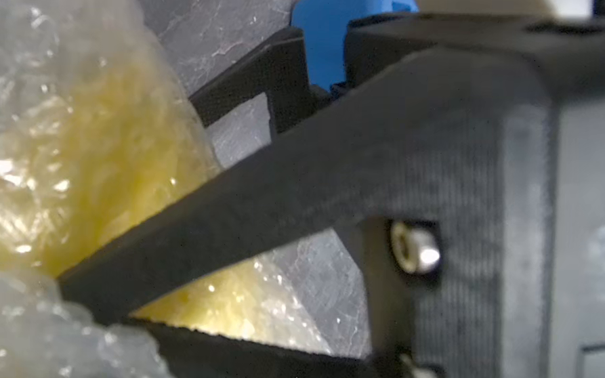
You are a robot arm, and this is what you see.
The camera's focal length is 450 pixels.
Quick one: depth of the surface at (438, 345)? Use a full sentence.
Seen from the camera, the surface at (438, 345) lies at a depth of 7.8 cm.
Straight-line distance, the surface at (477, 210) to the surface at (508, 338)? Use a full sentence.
The 3D distance between the surface at (477, 210) and the surface at (508, 338) comes to 1.9 cm.
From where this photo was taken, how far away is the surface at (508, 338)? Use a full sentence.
The surface at (508, 338) lies at roughly 7.6 cm from the camera.
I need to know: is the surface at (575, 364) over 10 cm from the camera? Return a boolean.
False
